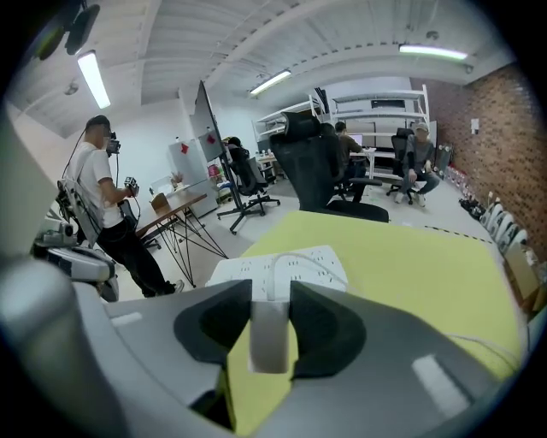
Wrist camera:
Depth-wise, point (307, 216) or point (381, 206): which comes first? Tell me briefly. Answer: The nearer one is point (307, 216).
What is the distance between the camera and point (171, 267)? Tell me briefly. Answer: It's about 1.34 m away.
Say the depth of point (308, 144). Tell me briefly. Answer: 0.76 m or so.
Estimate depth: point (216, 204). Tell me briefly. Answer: Looks like 2.66 m.
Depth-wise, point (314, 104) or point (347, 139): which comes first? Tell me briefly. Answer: Point (347, 139) is closer.
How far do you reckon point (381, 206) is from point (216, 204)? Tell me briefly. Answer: That's roughly 2.98 m.
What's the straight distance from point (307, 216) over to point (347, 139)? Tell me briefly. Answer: Just about 1.73 m.
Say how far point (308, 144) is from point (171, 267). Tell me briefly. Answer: About 1.98 m.
